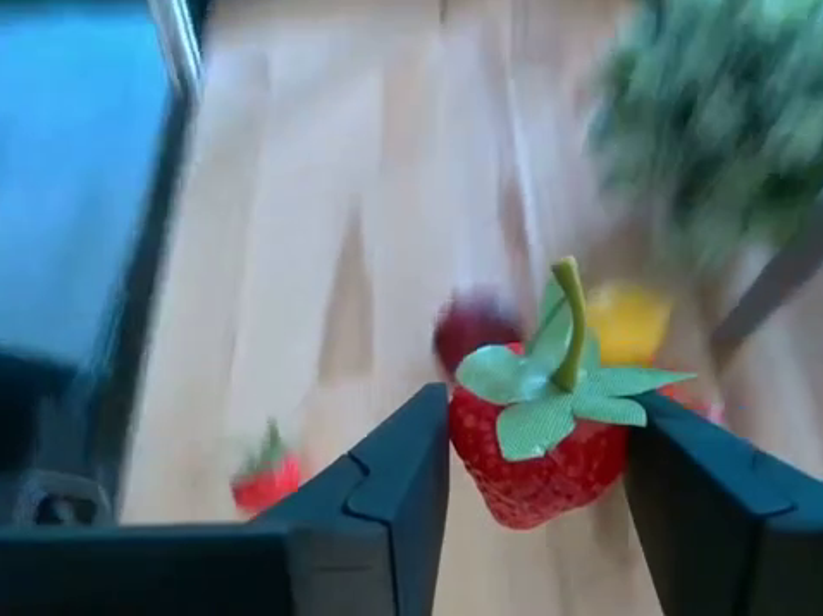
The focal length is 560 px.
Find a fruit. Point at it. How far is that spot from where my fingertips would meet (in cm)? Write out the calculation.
Where the fingertips would meet: at (542, 401), depth ≈ 10.9 cm
Fruit: at (479, 322), depth ≈ 26.7 cm
Forward = object depth - fingertip depth = 26.7 - 10.9 = 15.8 cm
Right of the fingertips ≈ -1.5 cm
Down from the fingertips ≈ -1.1 cm
Total distance = √(forward² + right² + down²) = √(15.8² + (-1.5)² + (-1.1)²) = 15.9 cm
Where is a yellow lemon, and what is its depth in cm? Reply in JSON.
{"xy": [627, 308], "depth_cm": 26.8}
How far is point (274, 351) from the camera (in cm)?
31.0
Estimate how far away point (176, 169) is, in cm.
37.1
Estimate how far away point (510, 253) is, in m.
0.327
